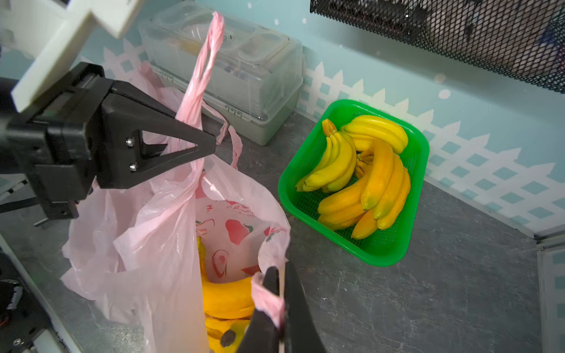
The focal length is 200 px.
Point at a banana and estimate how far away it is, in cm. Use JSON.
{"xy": [381, 210], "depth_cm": 38.6}
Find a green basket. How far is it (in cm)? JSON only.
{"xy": [381, 249], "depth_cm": 39.7}
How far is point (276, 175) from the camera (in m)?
0.54
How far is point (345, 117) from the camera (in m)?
0.59
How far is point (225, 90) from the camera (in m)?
0.49
